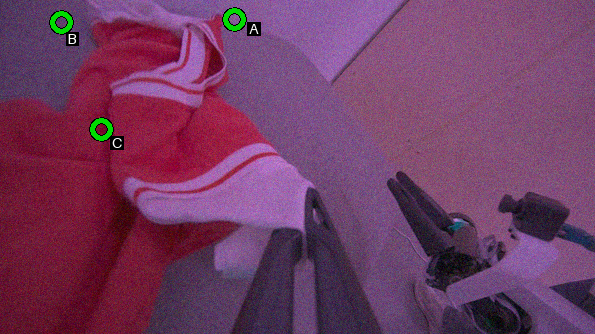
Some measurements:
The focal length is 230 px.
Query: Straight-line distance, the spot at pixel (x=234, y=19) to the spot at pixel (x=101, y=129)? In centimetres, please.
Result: 57.2cm
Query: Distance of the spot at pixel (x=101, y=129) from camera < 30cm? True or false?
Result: True
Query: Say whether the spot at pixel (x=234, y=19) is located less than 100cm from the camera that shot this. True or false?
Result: True
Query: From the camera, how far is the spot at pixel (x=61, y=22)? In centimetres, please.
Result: 19.8cm
